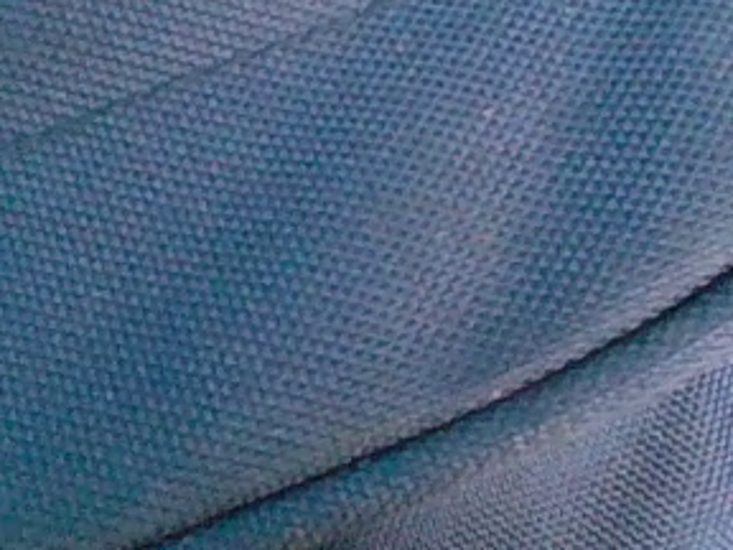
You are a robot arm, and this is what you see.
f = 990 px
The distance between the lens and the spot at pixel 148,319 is 8 centimetres.
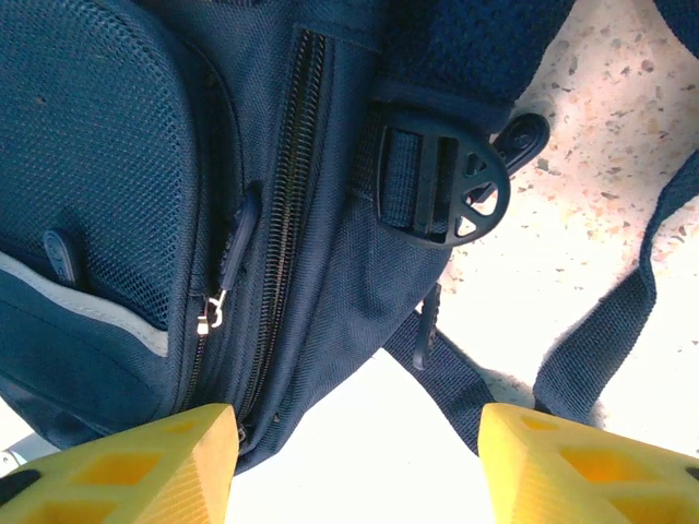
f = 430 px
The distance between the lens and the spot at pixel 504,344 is 16 centimetres.
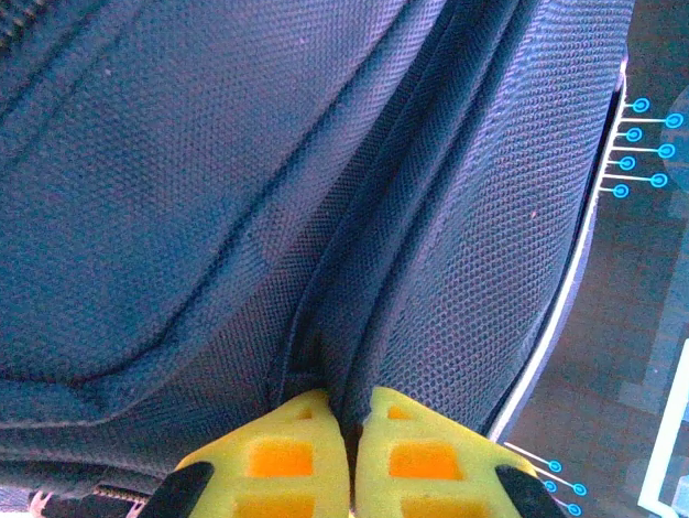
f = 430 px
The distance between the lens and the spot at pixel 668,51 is 52 centimetres.
